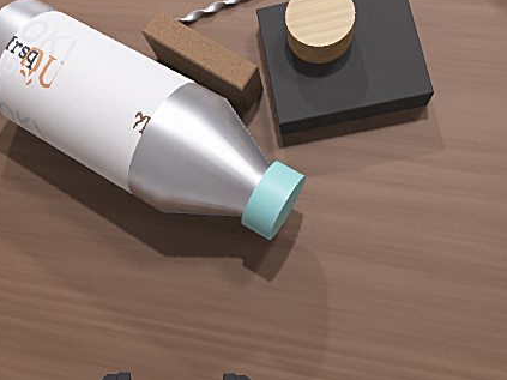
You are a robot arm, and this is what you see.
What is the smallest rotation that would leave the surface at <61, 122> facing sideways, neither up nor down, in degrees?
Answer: 49 degrees
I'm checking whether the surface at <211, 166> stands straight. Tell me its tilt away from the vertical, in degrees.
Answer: 62 degrees
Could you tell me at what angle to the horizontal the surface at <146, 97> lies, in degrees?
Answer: 16 degrees
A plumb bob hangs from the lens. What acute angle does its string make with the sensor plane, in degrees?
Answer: 77 degrees
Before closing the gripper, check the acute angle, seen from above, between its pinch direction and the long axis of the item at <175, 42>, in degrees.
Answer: 34 degrees
